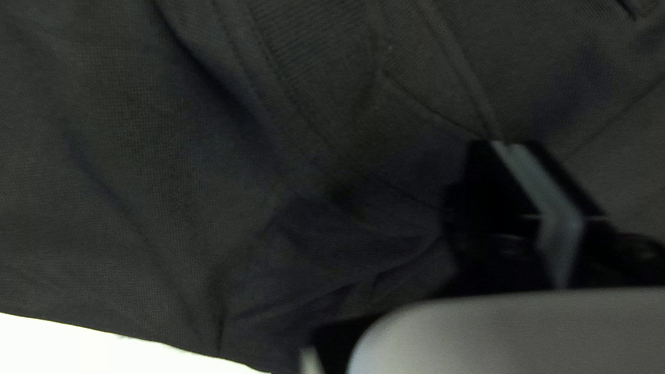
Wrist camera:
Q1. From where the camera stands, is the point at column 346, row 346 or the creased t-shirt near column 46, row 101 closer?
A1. The point at column 346, row 346.

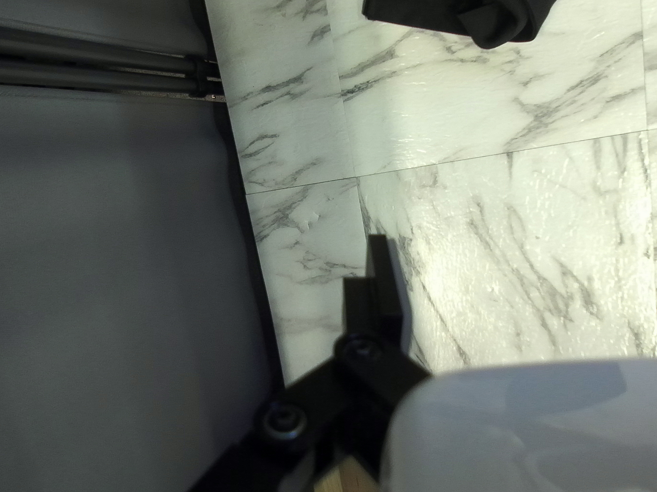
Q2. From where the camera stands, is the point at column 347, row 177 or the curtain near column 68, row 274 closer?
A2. The curtain near column 68, row 274.

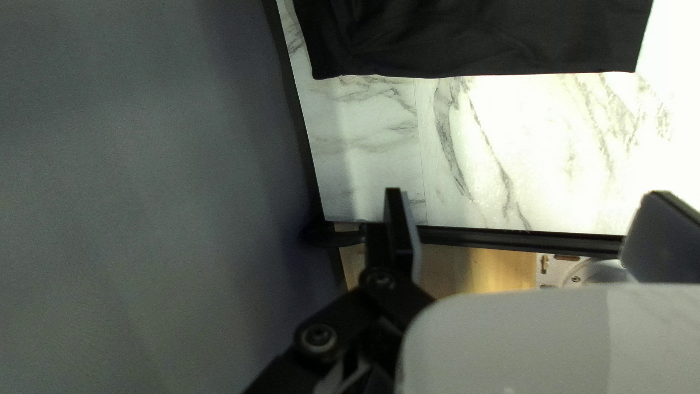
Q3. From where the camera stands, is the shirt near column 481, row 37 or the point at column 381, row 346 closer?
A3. The point at column 381, row 346.

